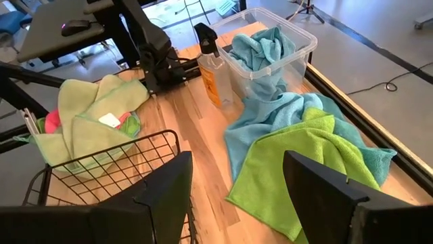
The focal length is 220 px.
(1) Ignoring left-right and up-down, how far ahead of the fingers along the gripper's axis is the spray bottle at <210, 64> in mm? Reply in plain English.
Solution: Depth-wise, along the approach, the spray bottle at <210, 64> lies in front of the fingers by 414 mm.
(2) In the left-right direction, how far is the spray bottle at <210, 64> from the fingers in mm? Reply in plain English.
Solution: The left-right offset of the spray bottle at <210, 64> with respect to the end effector is 34 mm to the left.
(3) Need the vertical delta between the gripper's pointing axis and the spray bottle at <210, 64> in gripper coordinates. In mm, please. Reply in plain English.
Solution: The gripper's vertical error to the spray bottle at <210, 64>, expressed in its own frame, is 2 mm up.
